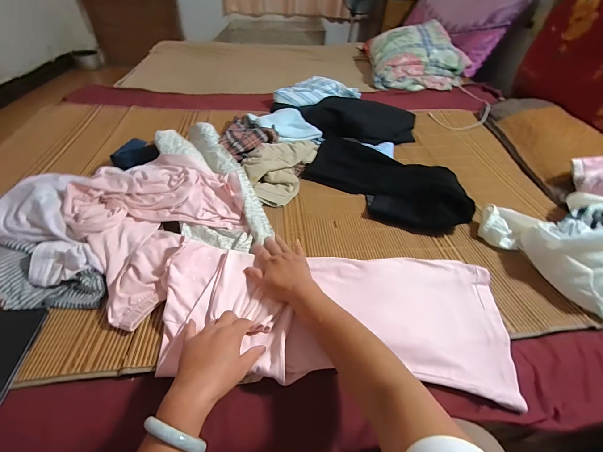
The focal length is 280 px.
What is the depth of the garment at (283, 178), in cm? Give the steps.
Edges: (240, 162), (312, 162)
True size ≈ 20.6 cm
Apparent size = 312 − 240 = 72 px
Depth = focal length × true size ÷ apparent size = 280 × 20.6 ÷ 72 = 80.1 cm
